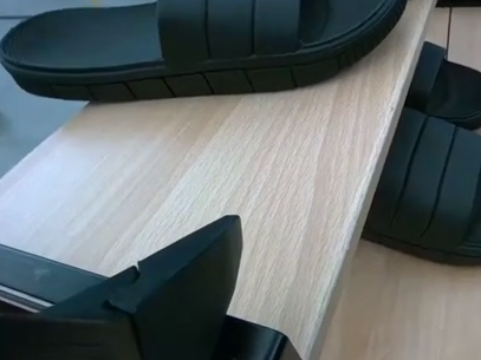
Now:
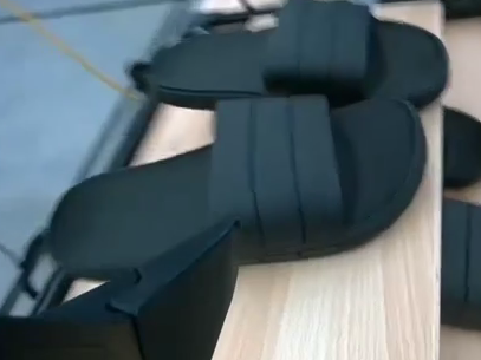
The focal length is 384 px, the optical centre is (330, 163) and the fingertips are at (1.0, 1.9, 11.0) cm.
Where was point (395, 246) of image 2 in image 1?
[352, 80]
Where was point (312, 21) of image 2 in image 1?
out of view
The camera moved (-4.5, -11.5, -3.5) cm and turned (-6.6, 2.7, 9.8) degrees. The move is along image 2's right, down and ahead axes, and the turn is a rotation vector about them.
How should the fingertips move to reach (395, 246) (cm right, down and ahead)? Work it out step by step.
In image 1: (352, 80)
Lens distortion: small
Corrected for the turn = (352, 80) rotated by (6.6, -2.7, -9.8) degrees = (316, 32)
Disparity in y = 32 - 246 = -214 px
Pixels from centre = 32 - 163 = -131 px
Depth = (focal length * move down - pixels from centre * move ahead) / disparity = (384 * (-11.5) - (-131) * (-3.5)) / (-214) = (-4416 - 458.5) / (-214) = -4874.5 / (-214) = 22.8 cm
Right of the camera = (x - centre x) * depth / focal length = (395 - 330) * 22.8 / 384 = 3.9 cm
Down from the camera = (y - centre y) * depth / focal length = (246 - 163) * 22.8 / 384 = 4.9 cm
Offset = (right, down, depth) - fingertips = (3.9, 4.9, 22.8) - (1.0, 1.9, 11.0) = (2.9, 3.0, 11.8) cm
Between the fingers? no
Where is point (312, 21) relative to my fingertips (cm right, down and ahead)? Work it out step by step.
In image 1: out of view, so can't triangulate
Estimated depth ≈ 30.1 cm
Right of the camera = (x - centre x) * depth / focal length = (312 - 330) * 30.1 / 384 = -1.4 cm
Down from the camera = (y - centre y) * depth / focal length = (21 - 163) * 30.1 / 384 = -11.1 cm
Offset = (right, down, depth) - fingertips = (-1.4, -11.1, 30.1) - (1.0, 1.9, 11.0) = (-2.4, -13.0, 19.1) cm
Between the fingers? no
